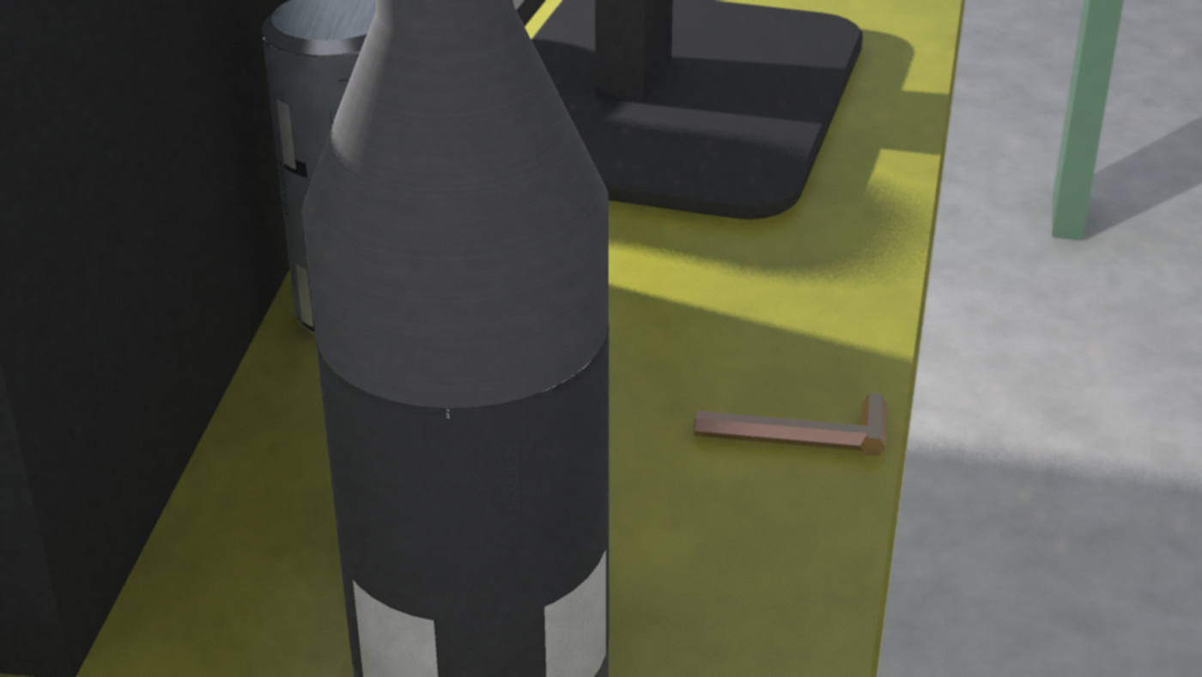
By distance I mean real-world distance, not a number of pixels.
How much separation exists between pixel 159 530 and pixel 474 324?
25.2 cm

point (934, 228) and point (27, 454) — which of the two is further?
point (934, 228)

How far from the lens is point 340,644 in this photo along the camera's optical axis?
57.6cm

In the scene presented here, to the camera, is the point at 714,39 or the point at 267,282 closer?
the point at 267,282

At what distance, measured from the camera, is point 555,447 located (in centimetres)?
44.8

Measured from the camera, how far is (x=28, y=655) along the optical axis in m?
0.559

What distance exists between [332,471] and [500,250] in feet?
0.313

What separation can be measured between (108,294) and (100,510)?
0.070 metres

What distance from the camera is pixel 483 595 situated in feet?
1.522

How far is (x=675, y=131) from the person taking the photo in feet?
2.801

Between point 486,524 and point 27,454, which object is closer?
point 486,524

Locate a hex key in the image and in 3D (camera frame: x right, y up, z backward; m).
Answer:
[802, 429], at (0.075, -0.034, -0.659)

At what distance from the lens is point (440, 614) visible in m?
0.468

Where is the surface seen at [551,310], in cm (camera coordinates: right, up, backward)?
(-1.2, 0.7, -42.5)

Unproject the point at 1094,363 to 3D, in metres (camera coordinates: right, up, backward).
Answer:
(0.591, -0.030, -2.126)

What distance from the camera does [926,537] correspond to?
6.110ft

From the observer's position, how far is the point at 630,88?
876 mm

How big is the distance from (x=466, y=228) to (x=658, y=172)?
1.376 feet
